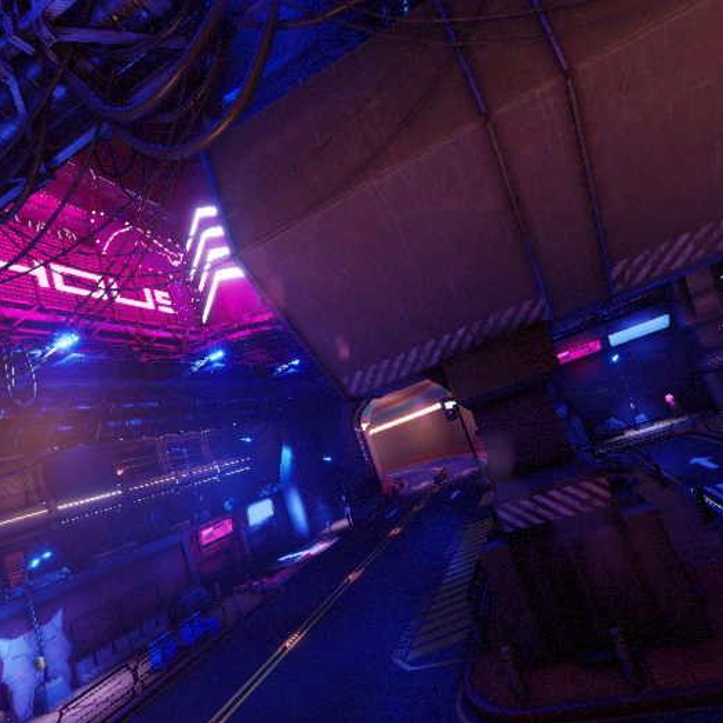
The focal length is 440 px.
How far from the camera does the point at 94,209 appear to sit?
134ft

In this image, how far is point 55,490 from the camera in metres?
28.8

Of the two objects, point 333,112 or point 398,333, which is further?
point 398,333

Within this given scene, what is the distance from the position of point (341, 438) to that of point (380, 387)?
3202 cm

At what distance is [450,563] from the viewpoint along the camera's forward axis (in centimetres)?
1930

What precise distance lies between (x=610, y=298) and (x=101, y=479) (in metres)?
33.8

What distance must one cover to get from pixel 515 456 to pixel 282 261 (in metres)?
7.44

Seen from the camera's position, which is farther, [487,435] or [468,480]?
[468,480]

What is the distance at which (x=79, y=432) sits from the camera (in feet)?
65.6

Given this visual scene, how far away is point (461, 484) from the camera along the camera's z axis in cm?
3888

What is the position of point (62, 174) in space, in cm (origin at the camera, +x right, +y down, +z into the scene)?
(-2498, -1560, 3853)

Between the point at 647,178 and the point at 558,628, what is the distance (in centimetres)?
988

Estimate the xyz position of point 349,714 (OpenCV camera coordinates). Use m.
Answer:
(-0.28, 8.91, 10.86)

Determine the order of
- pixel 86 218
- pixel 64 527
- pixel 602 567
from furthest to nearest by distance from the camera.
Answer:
pixel 86 218, pixel 64 527, pixel 602 567

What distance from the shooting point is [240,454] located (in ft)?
149

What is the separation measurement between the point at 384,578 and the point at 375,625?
197 inches

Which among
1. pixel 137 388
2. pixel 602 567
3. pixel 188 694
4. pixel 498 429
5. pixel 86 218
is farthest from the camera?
pixel 86 218

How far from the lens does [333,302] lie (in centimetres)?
1057

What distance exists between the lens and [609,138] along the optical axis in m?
8.19

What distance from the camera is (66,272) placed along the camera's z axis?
33571 mm

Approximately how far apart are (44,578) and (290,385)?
1810 centimetres

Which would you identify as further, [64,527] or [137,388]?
[64,527]

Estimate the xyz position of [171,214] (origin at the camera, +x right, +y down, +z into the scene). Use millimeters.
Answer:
(-20575, -15915, 49489)
